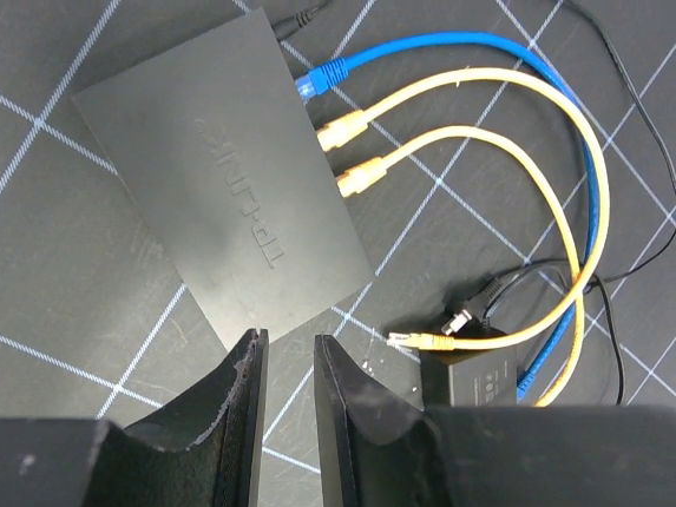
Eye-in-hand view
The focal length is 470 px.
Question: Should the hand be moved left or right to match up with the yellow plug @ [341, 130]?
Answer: For the yellow plug @ [341, 130], it's right.

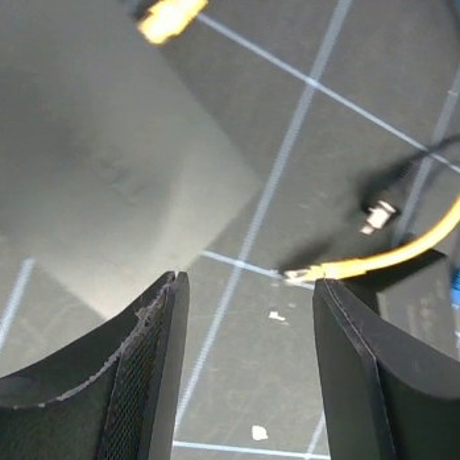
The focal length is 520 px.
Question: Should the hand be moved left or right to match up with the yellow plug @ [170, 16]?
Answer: For the yellow plug @ [170, 16], it's left.

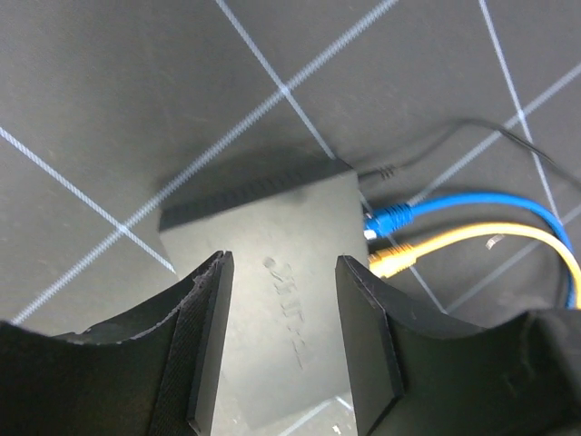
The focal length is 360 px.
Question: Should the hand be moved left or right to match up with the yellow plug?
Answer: For the yellow plug, it's right.

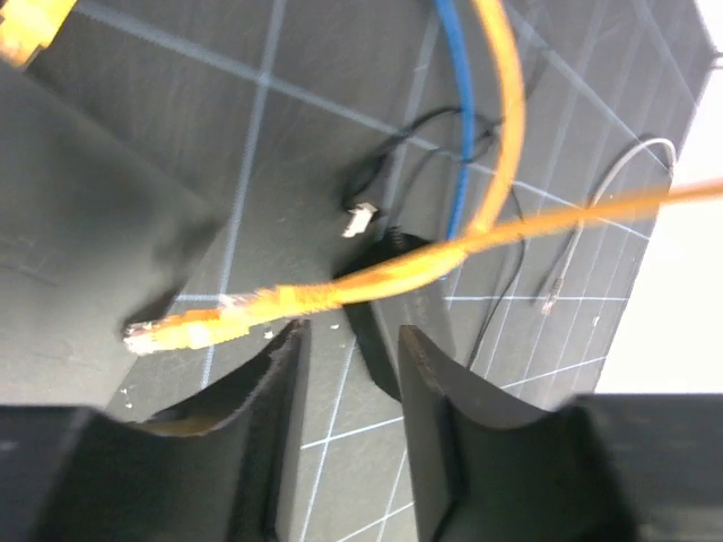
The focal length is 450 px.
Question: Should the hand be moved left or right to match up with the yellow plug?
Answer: For the yellow plug, it's left.

